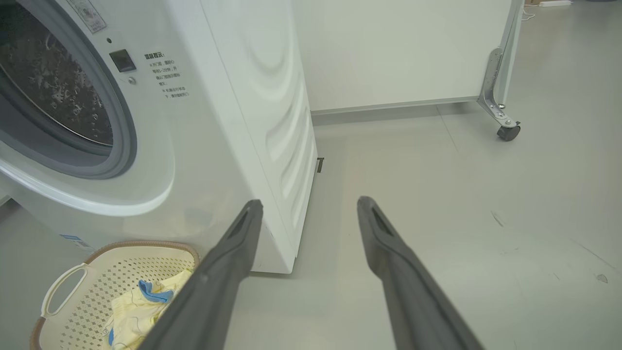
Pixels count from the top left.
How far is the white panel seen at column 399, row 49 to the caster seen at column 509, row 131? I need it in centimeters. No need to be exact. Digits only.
41

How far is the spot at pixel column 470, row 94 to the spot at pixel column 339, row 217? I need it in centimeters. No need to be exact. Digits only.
65

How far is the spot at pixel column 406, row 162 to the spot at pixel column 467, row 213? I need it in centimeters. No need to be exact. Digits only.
23

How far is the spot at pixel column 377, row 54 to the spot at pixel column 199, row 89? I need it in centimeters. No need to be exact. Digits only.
69

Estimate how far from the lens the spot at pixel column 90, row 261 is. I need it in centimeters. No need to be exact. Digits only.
47

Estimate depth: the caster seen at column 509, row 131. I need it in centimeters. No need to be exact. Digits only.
71

